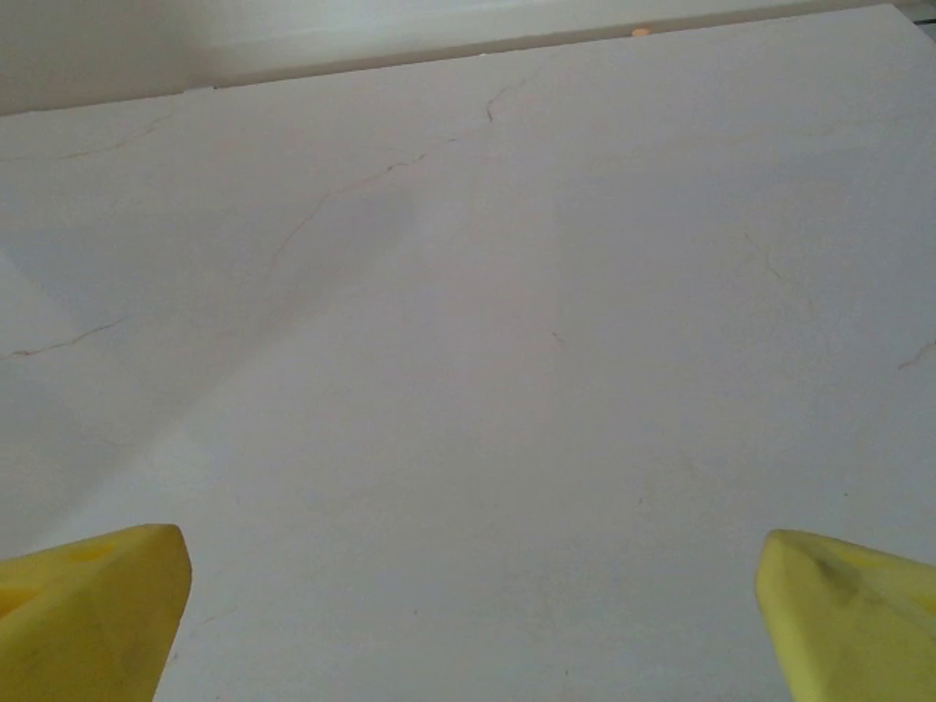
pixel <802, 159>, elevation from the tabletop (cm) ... 0.0
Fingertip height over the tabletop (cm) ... 7.1
